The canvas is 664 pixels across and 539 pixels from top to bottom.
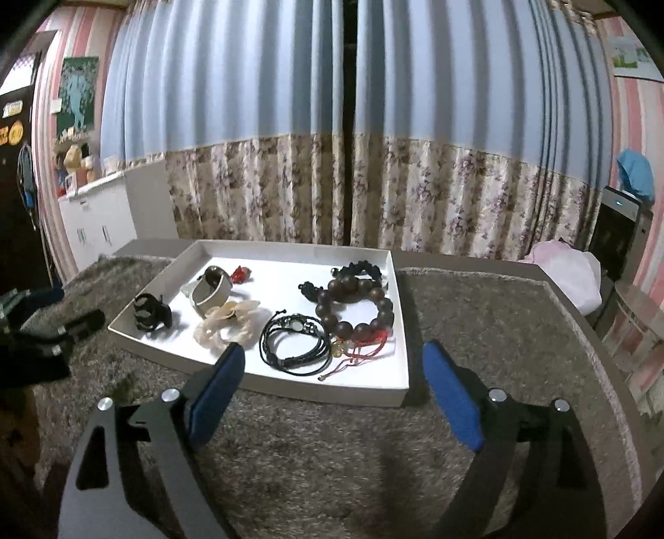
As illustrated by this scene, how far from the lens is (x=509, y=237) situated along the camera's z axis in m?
1.373

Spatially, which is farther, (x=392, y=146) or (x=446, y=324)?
(x=392, y=146)

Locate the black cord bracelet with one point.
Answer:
(292, 341)

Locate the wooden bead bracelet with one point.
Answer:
[356,307]

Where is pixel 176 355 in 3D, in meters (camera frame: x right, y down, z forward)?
(-0.145, 0.078, 0.198)

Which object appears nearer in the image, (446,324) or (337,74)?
(446,324)

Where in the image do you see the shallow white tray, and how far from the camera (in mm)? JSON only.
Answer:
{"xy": [404, 385], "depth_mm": 181}

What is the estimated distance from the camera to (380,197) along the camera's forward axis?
55.93 inches

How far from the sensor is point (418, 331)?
282 millimetres

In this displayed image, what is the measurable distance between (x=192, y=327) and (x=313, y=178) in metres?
1.252

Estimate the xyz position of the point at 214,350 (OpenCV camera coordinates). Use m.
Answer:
(-0.126, 0.083, 0.244)

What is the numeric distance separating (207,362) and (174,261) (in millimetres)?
225

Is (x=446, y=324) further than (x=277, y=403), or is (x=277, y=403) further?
(x=446, y=324)

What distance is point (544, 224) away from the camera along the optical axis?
48.22 inches

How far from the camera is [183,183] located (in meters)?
1.405

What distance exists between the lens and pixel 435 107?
3.579ft

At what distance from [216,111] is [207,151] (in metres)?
0.273

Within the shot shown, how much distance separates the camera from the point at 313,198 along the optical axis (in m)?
1.433

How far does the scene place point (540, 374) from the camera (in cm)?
20.3

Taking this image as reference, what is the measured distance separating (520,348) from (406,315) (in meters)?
0.157

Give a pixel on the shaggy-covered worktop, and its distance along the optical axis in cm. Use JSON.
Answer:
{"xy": [332, 447], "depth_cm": 16.6}
